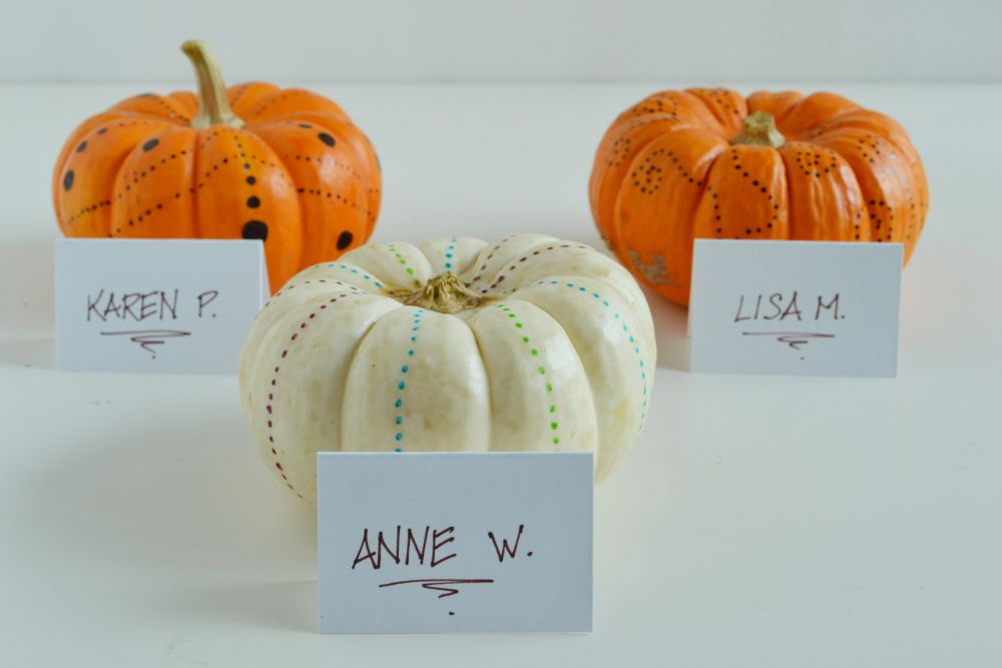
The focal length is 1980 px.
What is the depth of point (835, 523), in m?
0.544
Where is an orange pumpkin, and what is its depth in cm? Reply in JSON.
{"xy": [748, 178], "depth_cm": 66.5}
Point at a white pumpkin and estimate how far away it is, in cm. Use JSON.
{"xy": [450, 355], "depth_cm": 50.7}
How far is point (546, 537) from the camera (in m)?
0.489
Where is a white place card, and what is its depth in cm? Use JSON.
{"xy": [455, 541], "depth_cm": 48.9}
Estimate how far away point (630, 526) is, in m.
0.543
